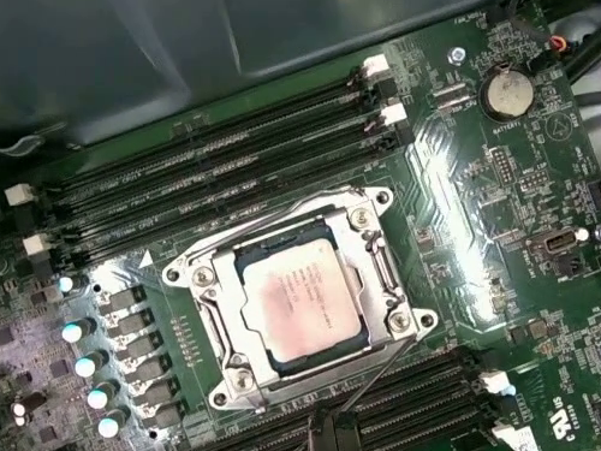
| camera-to-chip at (302, 312) distance | 8 inches |
| distance camera to the motherboard | 8 inches |
